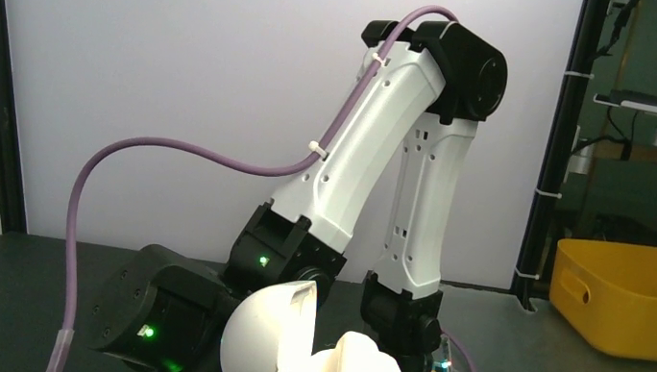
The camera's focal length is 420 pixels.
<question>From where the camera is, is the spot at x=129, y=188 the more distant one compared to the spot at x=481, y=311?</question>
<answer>Yes.</answer>
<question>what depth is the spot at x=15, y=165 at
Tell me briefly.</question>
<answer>The spot at x=15, y=165 has a depth from the camera of 0.837 m.</answer>
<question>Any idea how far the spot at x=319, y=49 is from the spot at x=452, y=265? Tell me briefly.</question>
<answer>Measured point to point, the spot at x=319, y=49 and the spot at x=452, y=265 are 0.476 m apart.</answer>
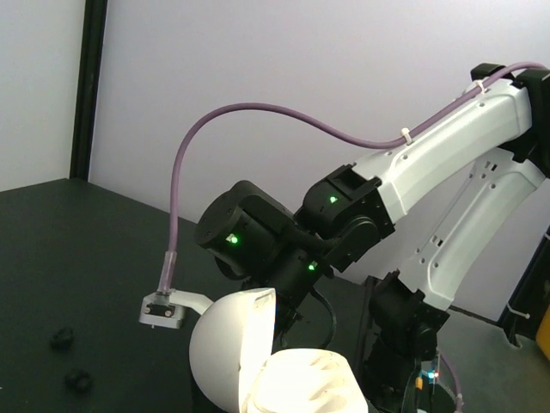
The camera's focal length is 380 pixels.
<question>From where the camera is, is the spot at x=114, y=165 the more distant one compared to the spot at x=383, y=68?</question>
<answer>Yes.</answer>
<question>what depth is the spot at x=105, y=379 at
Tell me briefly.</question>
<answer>The spot at x=105, y=379 has a depth from the camera of 0.409 m.</answer>
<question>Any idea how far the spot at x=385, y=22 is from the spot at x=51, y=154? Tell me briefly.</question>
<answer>Measured point to point, the spot at x=385, y=22 and the spot at x=51, y=154 are 0.750 m apart.</answer>
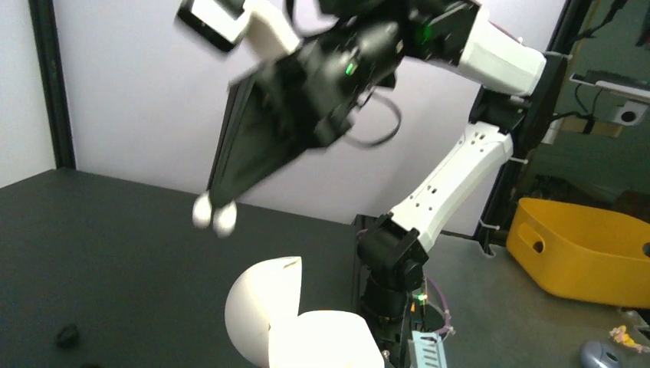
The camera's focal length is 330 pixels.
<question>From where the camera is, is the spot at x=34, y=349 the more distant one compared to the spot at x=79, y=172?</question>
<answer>No.</answer>
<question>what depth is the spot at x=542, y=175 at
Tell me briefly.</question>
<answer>The spot at x=542, y=175 has a depth from the camera of 2.608 m.</answer>
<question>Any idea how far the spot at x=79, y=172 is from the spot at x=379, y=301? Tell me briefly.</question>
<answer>Measured point to point, the spot at x=79, y=172 and the spot at x=379, y=301 are 0.734 m apart.</answer>
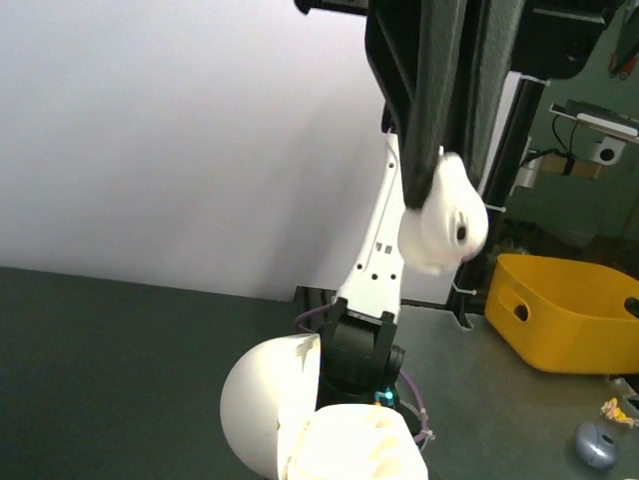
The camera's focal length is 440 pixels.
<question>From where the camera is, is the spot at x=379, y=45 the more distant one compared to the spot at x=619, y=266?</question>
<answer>No.</answer>
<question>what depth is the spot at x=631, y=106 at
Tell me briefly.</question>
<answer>The spot at x=631, y=106 has a depth from the camera of 2.454 m.</answer>
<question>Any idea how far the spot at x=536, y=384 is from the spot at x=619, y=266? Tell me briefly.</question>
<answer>Measured point to point, the spot at x=536, y=384 and the spot at x=619, y=266 are 2.916 m apart.</answer>
